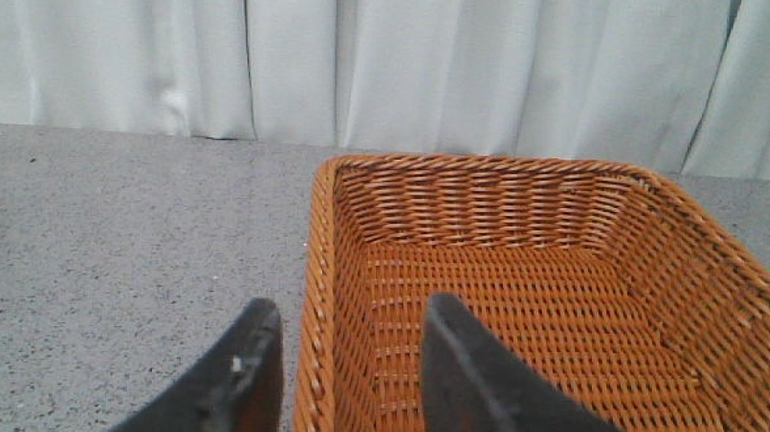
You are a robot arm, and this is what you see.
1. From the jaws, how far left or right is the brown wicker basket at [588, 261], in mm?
168 mm to the right
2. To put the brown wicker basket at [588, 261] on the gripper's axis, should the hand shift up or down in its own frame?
down
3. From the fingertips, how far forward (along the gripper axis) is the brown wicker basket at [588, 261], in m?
0.302 m
